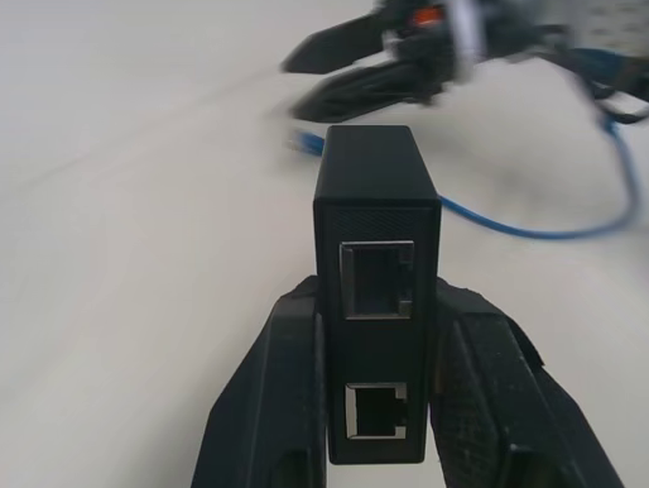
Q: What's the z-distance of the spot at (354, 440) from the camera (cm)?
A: That's 8.8 cm.
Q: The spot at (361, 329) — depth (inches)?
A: The spot at (361, 329) sits about 3.2 in away.
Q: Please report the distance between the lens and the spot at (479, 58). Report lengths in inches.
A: Estimated at 11.1 in.
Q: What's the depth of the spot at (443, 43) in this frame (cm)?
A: Depth: 27.3 cm.
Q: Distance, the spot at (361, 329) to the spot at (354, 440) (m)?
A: About 0.023 m apart.
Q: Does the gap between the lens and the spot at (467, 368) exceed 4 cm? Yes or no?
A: Yes
